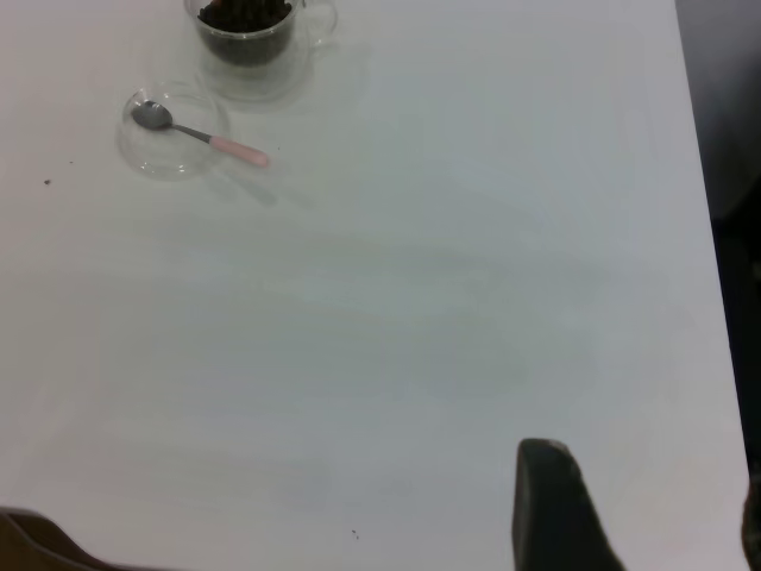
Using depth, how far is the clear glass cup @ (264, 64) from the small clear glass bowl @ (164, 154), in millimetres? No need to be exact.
109
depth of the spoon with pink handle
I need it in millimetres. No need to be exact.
578
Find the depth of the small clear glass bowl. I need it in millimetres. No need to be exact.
567
